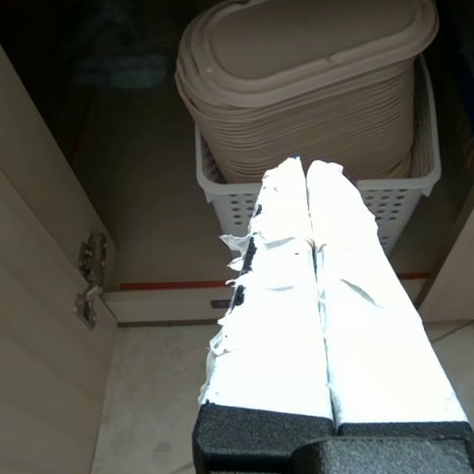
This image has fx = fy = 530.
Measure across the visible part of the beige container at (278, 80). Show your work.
Actual size ≈ 22.7 cm
Edge pixels: (177, 84), (413, 77)
Size in pixels = √((413 − 177)² + (84 − 77)²) = 236 px
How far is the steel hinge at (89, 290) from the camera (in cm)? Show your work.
Actual size ≈ 10.8 cm
Edge pixels: (87, 325), (94, 233)
Size in pixels = √((94 − 87)² + (325 − 233)²) = 92 px
Depth = focal length × actual size ÷ size in pixels = 530 × 10.8 ÷ 92 = 62.2 cm
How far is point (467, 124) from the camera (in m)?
0.614
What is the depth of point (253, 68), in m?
0.465
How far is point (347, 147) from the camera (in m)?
0.550
